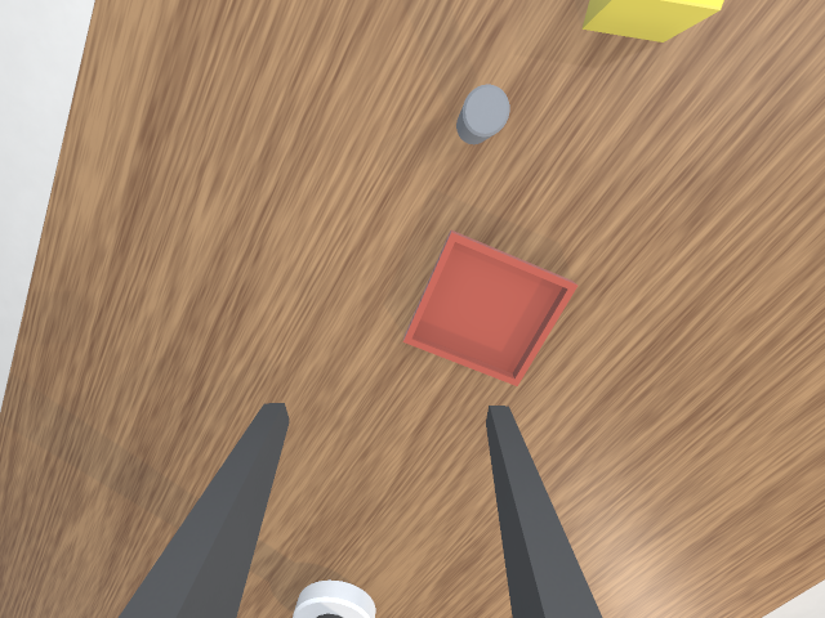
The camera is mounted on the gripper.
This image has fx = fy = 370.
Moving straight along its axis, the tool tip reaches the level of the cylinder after 12.3 cm.
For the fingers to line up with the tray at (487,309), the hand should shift 6.4 cm to the right.
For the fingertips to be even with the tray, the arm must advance 14.7 cm.
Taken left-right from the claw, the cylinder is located 4.2 cm to the right.
